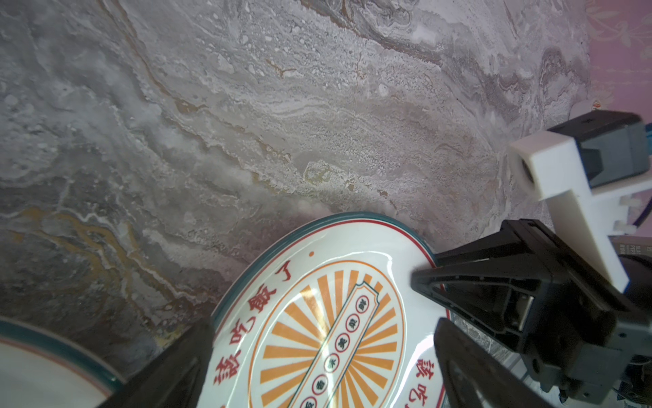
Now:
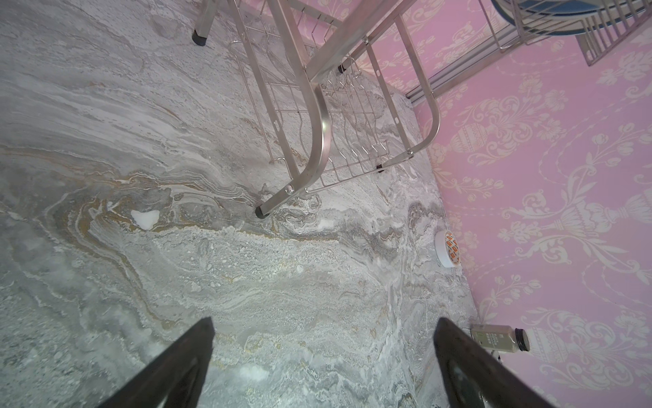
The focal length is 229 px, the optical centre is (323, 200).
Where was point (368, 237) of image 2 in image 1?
[482, 77]
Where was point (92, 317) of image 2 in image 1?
[57, 58]
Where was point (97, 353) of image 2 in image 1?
[78, 117]
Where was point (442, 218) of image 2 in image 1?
[585, 85]
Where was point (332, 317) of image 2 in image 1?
[425, 171]
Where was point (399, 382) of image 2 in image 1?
hidden
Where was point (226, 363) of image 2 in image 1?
[278, 188]
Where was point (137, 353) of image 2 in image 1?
[143, 136]
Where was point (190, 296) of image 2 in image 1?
[217, 77]
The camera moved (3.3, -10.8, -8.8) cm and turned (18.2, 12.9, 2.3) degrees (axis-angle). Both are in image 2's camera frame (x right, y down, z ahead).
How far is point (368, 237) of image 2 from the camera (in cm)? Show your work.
Match in image 1: (482, 77)
Lens distortion: small, but non-square pixels can throw off triangulation
Depth ≈ 42.2 cm
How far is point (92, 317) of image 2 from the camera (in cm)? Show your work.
Match in image 1: (57, 58)
Lens distortion: small, but non-square pixels can throw off triangulation
Depth ≈ 17.5 cm
